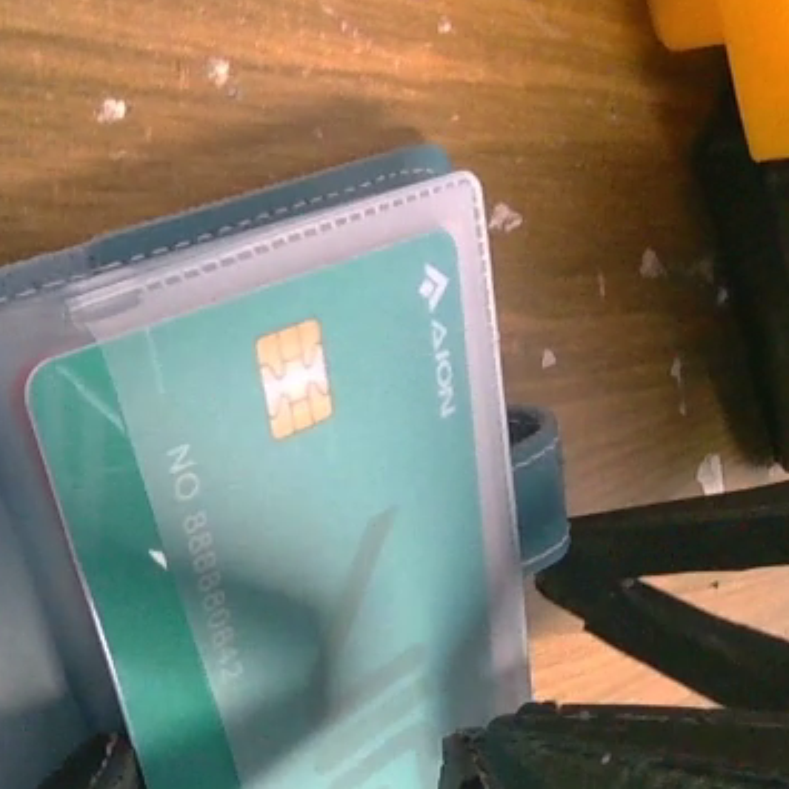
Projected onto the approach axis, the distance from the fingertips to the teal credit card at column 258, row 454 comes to 0.9 cm.
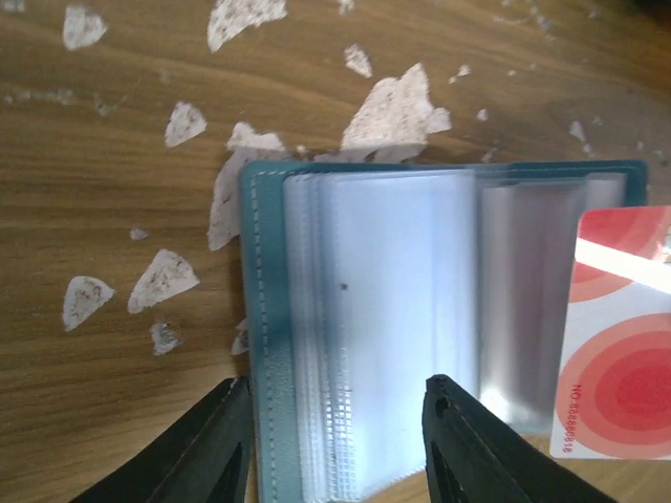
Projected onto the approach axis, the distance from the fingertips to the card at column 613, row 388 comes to 2.5 cm.
